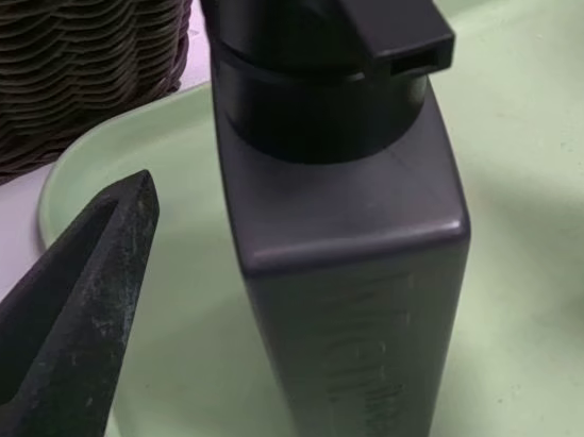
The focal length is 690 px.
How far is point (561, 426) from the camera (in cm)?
18.0
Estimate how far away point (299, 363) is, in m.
0.118
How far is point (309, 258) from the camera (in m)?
0.092
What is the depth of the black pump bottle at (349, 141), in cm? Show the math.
True size ≈ 3.3 cm
Opposite edges: (219, 160), (445, 128)
Size in the image = √((445 − 219)² + (160 − 128)²) = 228 px
Depth = focal length × true size / size in the image = 690 × 3.3 / 228 = 10.0 cm
